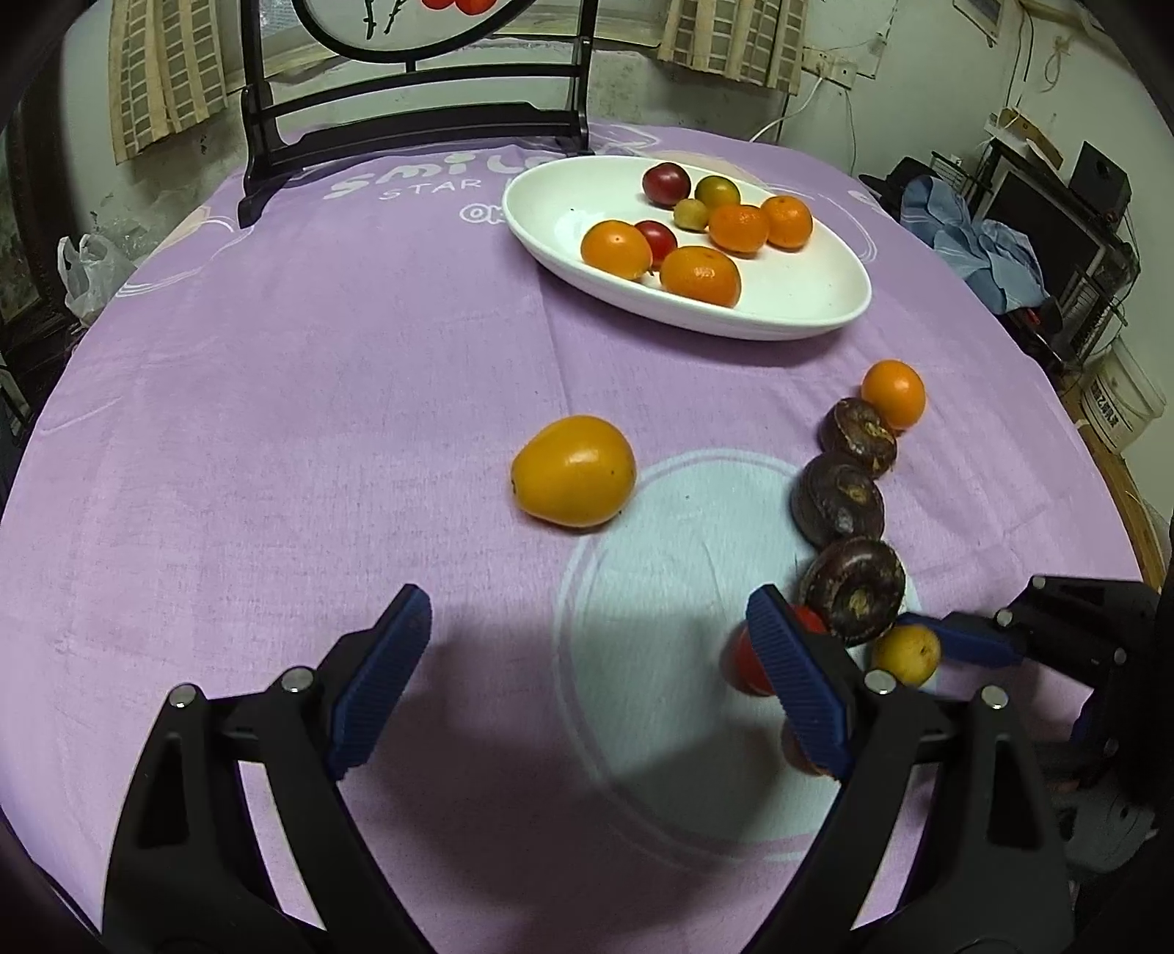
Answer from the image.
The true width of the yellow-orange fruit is 41 millimeters.
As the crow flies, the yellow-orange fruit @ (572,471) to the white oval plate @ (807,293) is 236 millimeters.
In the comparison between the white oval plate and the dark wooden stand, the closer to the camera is the white oval plate.
